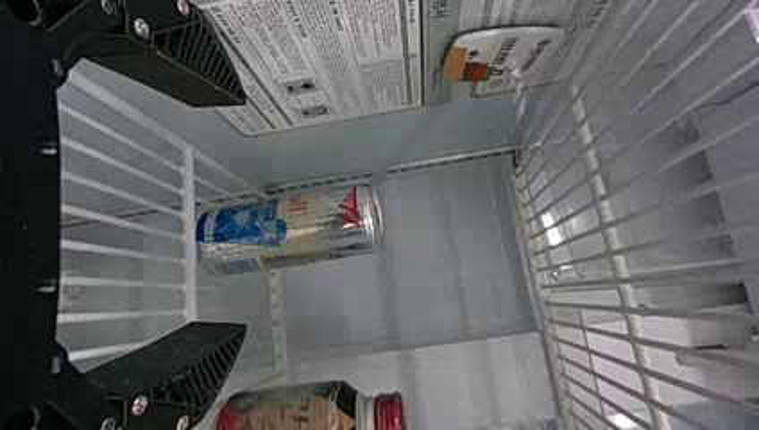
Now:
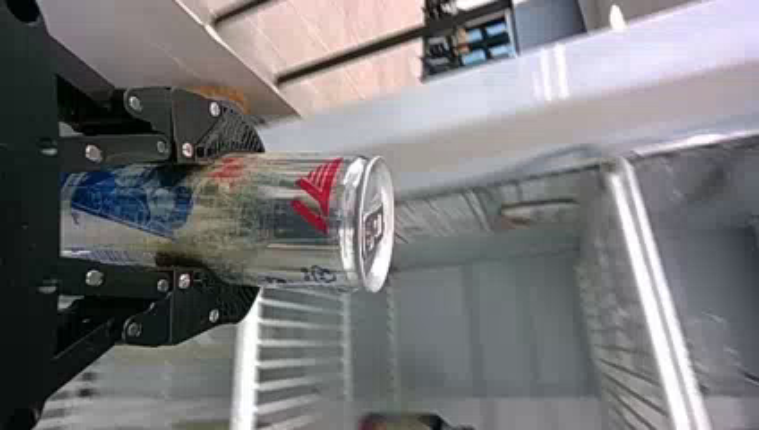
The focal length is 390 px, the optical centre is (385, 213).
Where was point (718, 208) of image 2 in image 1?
[694, 83]
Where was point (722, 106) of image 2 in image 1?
out of view
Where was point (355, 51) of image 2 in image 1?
out of view
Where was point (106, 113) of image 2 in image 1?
moved
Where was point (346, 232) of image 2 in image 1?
moved
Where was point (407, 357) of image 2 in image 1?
[295, 308]
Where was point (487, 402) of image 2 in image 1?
[404, 354]
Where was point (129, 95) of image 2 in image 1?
moved
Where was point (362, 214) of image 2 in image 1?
moved
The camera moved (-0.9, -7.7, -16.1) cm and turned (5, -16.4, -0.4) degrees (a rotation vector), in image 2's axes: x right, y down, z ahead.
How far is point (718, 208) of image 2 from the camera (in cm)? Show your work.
Same point in image 1: (694, 83)
Lens distortion: small
Corrected for the turn = (694, 83) rotated by (-5, 16.4, 0.4) degrees = (923, 85)
Disparity in x = 923 - 718 = 205 px
Pixels from centre = 923 - 385 = 538 px
Depth = (focal length * move right - pixels from centre * move ahead) / disparity = (390 * (-0.9) - 538 * (-16.1)) / 205 = (-351 - (-8661.8)) / 205 = 8310.8 / 205 = 40.5 cm
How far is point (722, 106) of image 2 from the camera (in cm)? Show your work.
Same point in image 1: out of view, so can't triangulate
Depth ~ 22.5 cm
